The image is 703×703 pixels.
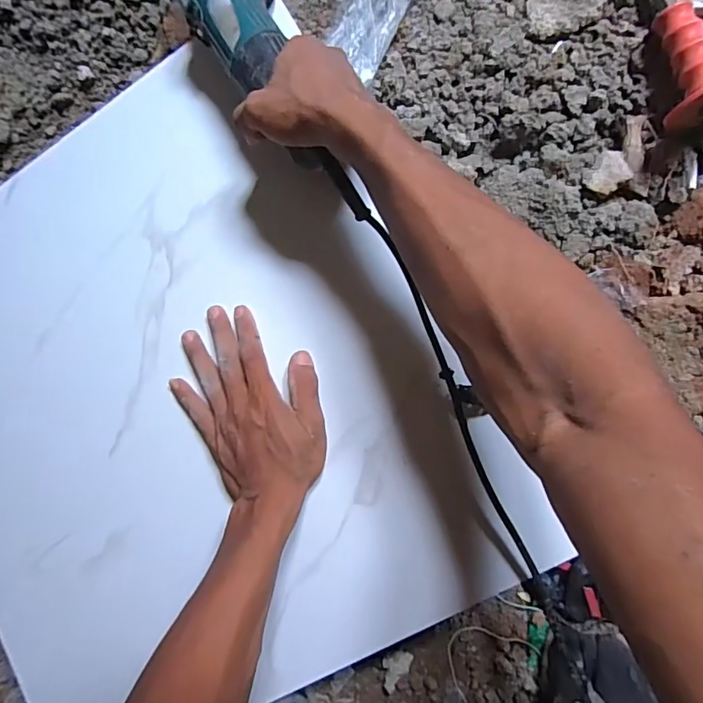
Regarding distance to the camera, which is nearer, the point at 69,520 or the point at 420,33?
the point at 420,33

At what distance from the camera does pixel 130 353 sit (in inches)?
20.80

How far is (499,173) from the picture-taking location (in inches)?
17.95

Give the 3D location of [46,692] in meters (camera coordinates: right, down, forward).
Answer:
(-0.306, 0.341, 0.561)

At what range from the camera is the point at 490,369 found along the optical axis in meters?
0.273

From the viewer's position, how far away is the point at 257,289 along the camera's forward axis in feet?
1.601

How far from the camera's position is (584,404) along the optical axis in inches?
9.41

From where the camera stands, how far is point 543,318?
0.810 ft

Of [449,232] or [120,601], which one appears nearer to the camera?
[449,232]

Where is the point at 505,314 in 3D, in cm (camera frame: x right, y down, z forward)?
(8.2, -2.1, 25.7)

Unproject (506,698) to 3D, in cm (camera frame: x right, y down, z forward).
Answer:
(15.6, 34.0, 51.4)

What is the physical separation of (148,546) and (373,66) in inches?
20.52

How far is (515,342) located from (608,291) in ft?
0.774

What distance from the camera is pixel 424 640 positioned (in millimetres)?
532

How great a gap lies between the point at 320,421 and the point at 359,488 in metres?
0.072

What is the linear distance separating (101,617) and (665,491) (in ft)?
1.808

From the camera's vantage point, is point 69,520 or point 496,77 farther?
point 69,520

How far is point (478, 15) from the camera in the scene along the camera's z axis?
446 millimetres

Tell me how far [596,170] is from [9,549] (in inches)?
27.81

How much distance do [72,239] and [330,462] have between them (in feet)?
1.162

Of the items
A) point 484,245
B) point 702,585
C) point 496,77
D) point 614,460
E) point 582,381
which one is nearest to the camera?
point 702,585

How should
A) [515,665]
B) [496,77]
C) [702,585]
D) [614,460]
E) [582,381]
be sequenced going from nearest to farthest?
[702,585]
[614,460]
[582,381]
[496,77]
[515,665]

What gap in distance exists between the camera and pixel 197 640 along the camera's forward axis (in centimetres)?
35.8
